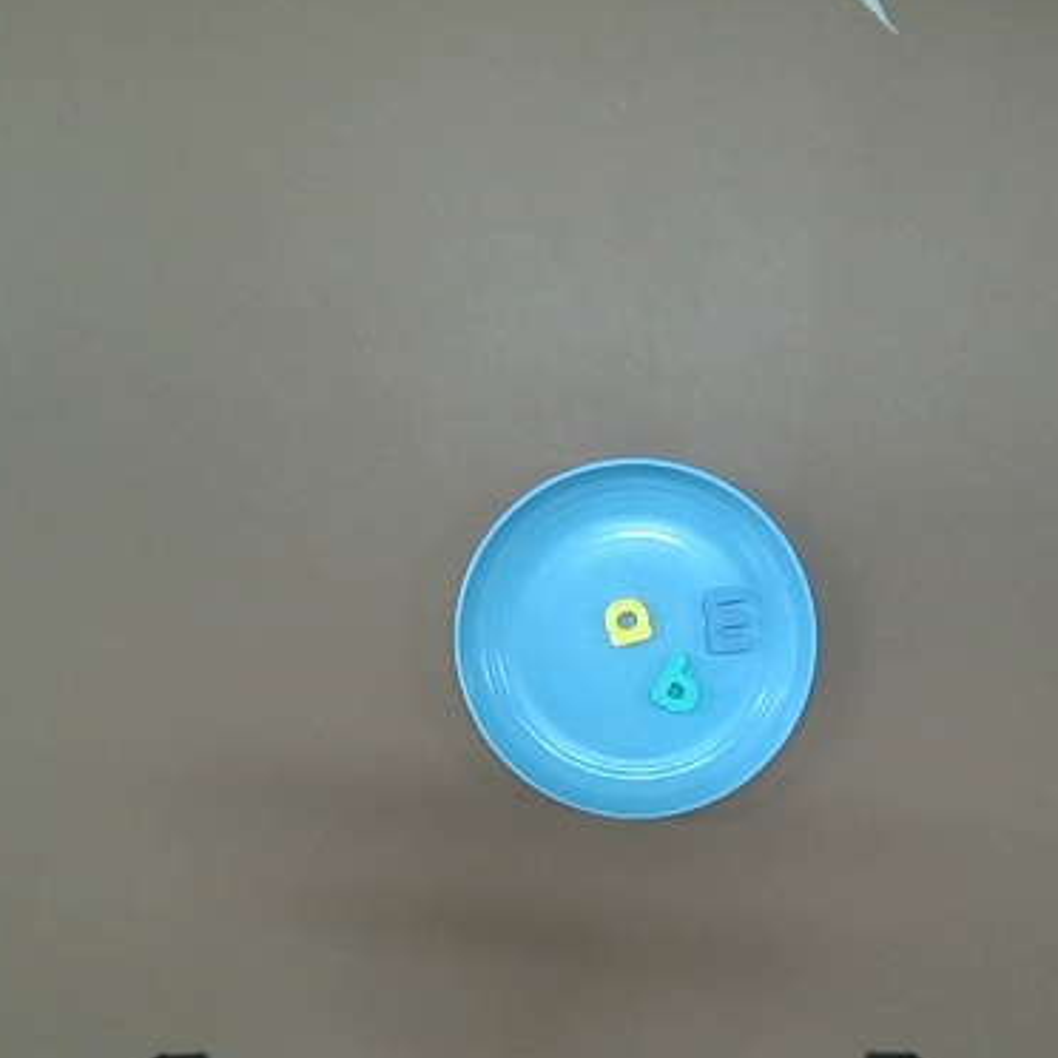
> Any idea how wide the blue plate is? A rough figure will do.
20 cm
